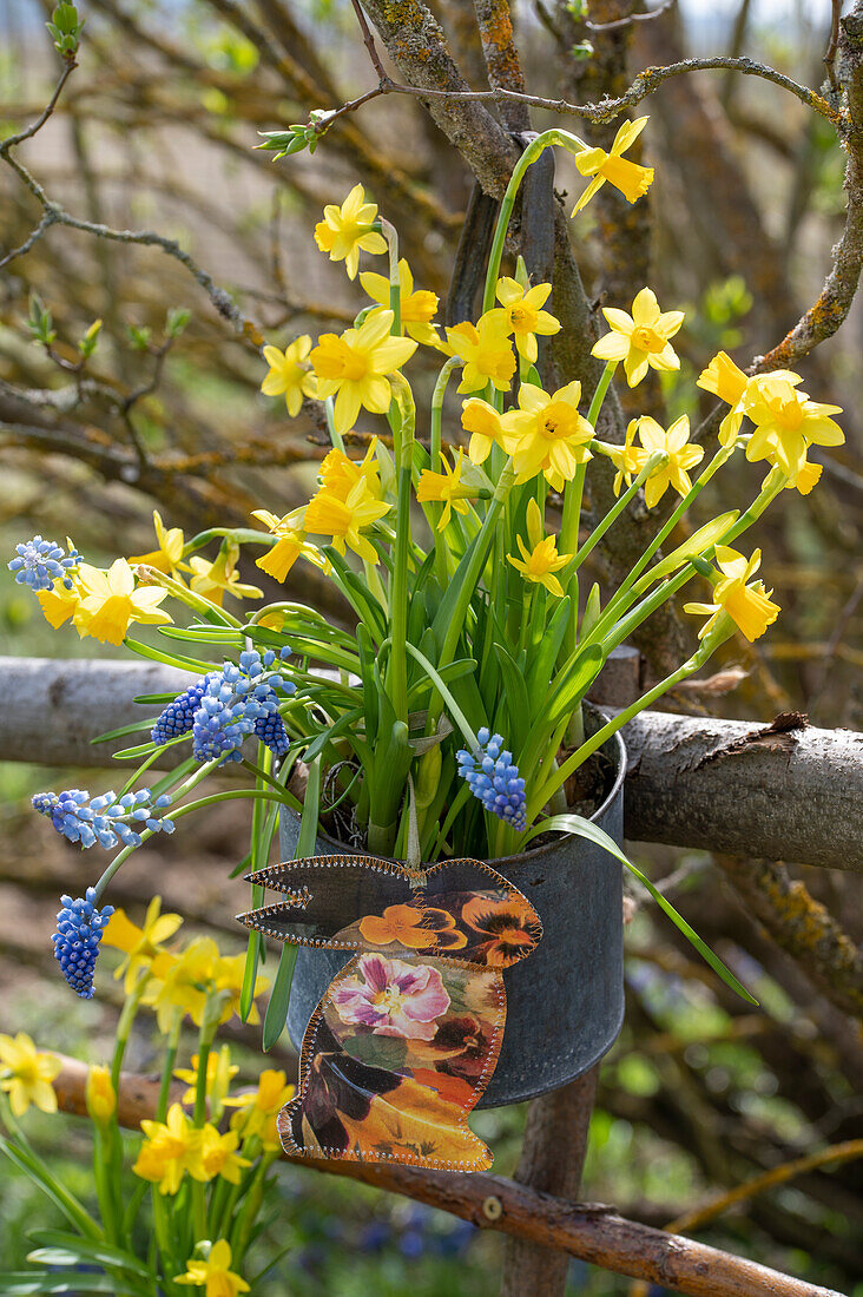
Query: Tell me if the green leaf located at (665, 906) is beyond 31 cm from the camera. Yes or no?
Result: Yes.
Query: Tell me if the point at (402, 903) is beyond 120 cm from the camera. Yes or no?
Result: No.
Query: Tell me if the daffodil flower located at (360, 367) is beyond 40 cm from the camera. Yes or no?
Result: Yes.
